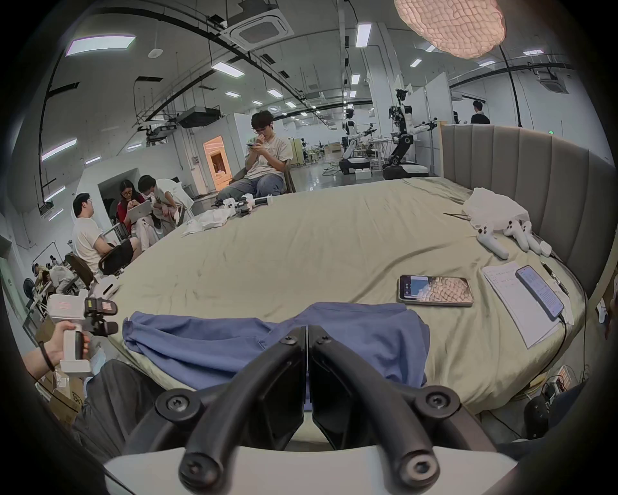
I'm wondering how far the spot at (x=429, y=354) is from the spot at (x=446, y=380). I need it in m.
0.050
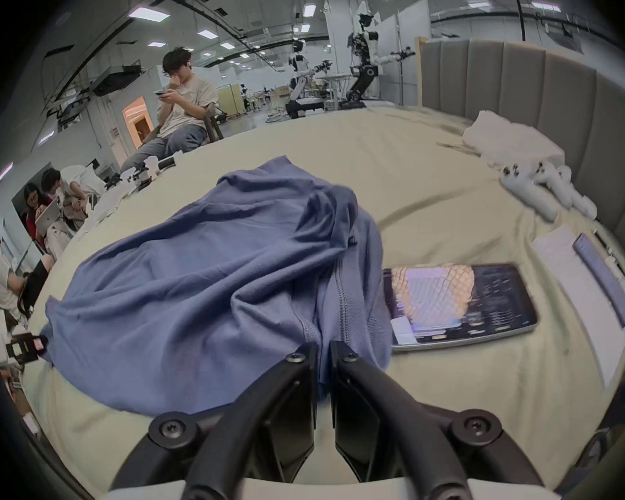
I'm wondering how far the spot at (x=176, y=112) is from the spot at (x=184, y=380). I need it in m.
1.688
